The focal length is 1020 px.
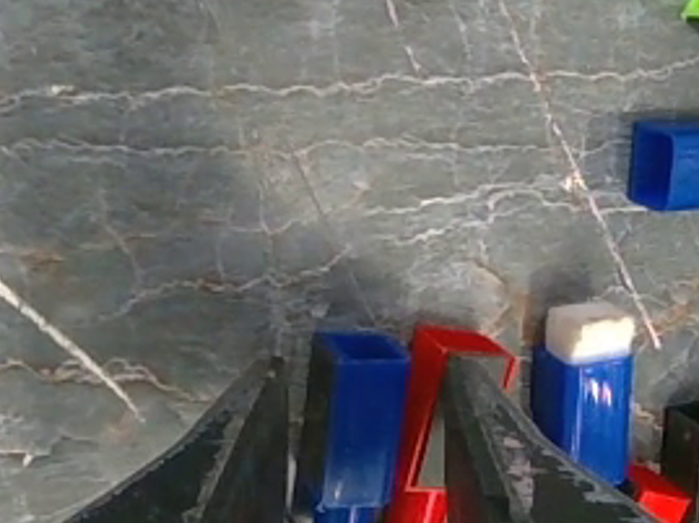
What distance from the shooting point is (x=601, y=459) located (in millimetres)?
164

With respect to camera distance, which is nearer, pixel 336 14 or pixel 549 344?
pixel 336 14

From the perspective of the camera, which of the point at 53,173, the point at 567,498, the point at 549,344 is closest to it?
the point at 567,498

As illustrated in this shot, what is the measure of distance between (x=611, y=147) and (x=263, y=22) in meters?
0.060

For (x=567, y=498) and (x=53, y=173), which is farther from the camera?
(x=53, y=173)

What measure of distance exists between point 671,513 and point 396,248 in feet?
0.221

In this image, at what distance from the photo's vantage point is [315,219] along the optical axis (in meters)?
0.150

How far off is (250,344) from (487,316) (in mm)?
39

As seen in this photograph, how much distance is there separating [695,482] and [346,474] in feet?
0.213

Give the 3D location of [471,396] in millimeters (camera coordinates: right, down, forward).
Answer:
(15, 16, 124)

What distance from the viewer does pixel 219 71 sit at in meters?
0.140

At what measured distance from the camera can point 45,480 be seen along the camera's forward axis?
0.148 metres

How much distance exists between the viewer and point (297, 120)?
0.145 metres

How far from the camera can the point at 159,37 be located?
5.35 inches

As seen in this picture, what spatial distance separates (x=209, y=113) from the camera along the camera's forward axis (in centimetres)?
14.1

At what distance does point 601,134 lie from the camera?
161 mm

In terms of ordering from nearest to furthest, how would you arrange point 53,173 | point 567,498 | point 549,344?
1. point 567,498
2. point 53,173
3. point 549,344

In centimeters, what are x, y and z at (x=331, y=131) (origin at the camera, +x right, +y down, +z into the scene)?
(-0.3, -1.9, 14.7)

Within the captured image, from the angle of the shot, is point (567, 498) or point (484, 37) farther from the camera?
point (484, 37)

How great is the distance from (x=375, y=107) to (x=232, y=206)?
0.99 inches

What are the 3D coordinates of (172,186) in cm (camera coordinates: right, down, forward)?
(-2.4, -1.0, 14.2)

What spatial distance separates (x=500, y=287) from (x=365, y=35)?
0.046m

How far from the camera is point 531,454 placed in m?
0.104
